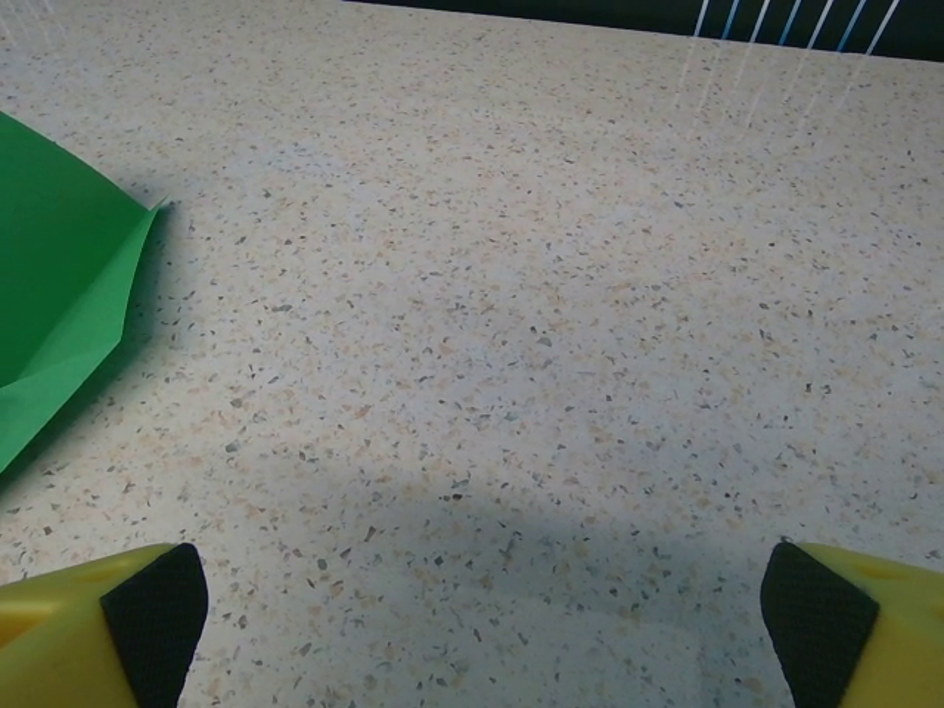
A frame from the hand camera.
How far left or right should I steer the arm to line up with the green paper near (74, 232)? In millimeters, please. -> For the fingers to line up with the green paper near (74, 232), the hand should shift 156 millimeters left.
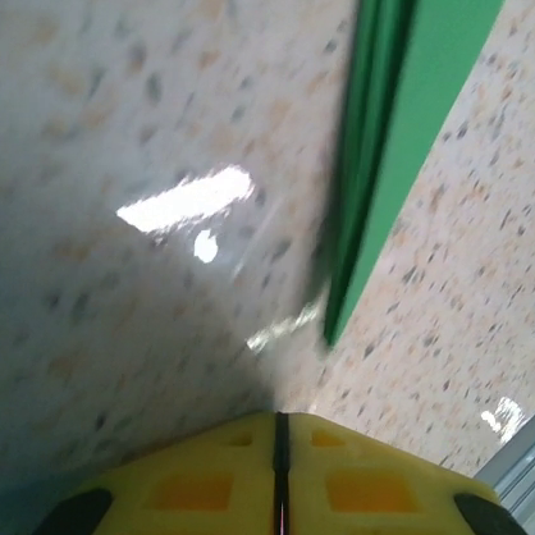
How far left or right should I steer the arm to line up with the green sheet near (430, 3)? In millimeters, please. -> For the fingers to line up with the green sheet near (430, 3), the hand should shift 21 millimeters right.
